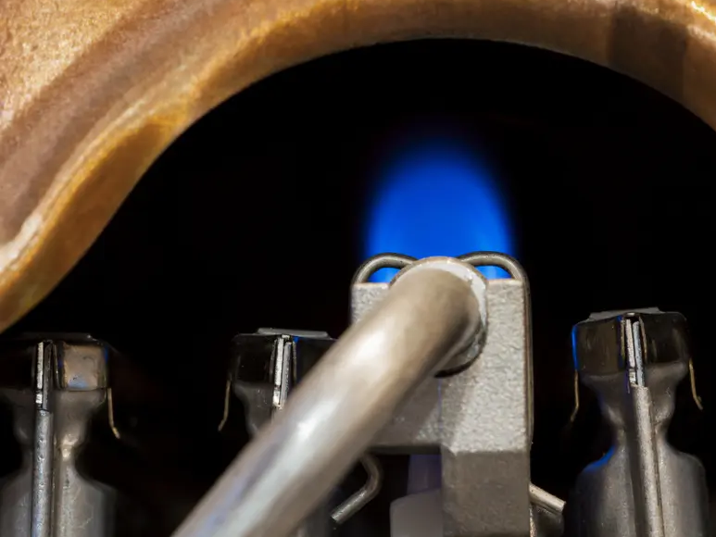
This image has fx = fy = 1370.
**For point column 654, row 202 and point column 136, row 141, how much farther from the camera is the first?**
1.4 inches

**Find the depth of the blue flame at column 436, row 207.**
4.8 inches

**Calculate the distance from point column 136, row 141 to the blue flame at column 436, row 207.**
1.4 inches

**What's the depth of point column 526, row 176 in this frame?**
5.1 inches

**Give me the depth of point column 308, row 416.**
3.0 inches

